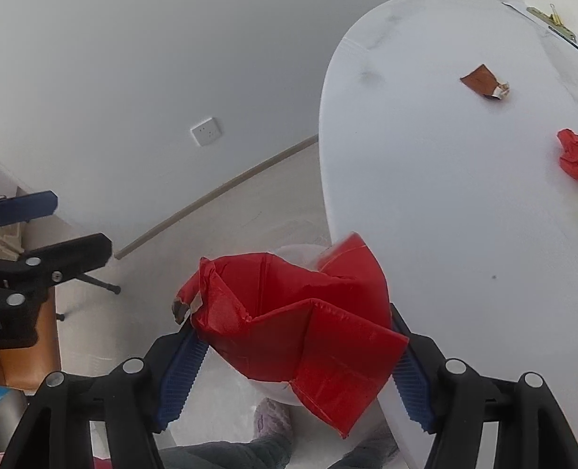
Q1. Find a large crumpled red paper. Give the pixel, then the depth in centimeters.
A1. (294, 316), 8.6 centimetres

